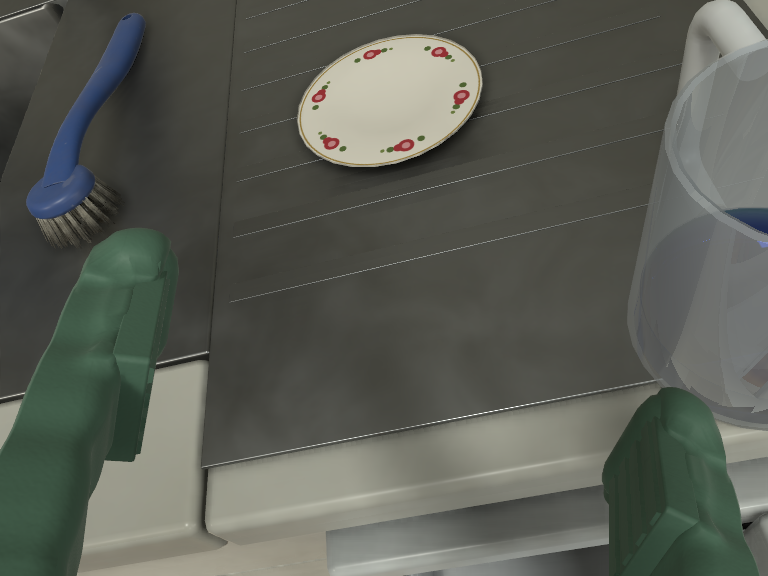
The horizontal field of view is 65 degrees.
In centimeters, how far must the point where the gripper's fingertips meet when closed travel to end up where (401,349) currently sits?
14.9

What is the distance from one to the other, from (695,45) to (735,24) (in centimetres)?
2.5

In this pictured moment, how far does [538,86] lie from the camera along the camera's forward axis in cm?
35.6

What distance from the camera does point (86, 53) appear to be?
515 millimetres

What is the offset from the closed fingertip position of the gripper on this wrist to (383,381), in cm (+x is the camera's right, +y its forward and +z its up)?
(-0.5, 14.2, -2.6)

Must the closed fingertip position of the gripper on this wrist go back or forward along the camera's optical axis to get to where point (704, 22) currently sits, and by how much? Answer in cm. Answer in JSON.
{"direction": "forward", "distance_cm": 7.2}

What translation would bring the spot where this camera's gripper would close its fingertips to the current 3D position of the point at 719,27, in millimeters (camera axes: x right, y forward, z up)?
(106, 65, 102)

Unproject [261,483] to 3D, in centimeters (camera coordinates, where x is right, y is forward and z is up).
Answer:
(-5.4, 26.8, -8.6)

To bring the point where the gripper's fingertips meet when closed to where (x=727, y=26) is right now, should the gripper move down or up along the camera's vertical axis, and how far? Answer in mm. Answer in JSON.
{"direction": "up", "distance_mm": 102}

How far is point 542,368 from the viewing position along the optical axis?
0.261 meters

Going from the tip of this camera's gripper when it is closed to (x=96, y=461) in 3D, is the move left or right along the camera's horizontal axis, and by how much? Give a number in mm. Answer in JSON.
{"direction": "left", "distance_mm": 45}

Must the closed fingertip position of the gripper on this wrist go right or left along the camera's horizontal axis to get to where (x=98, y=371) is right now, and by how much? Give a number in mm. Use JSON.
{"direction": "left", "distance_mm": 46}

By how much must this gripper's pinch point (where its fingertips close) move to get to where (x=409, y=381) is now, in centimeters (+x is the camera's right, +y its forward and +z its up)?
(0.7, 13.9, -2.5)

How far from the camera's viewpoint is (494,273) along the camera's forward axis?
29.3 centimetres

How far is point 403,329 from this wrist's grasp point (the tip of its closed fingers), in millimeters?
154

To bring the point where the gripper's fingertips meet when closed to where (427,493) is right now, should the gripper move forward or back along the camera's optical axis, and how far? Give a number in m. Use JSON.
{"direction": "forward", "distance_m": 0.116}

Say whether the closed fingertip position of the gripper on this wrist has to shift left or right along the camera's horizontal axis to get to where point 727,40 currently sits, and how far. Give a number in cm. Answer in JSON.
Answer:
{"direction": "right", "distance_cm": 10.6}

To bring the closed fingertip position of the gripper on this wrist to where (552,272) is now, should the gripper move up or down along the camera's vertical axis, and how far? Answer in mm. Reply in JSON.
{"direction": "up", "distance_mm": 24}
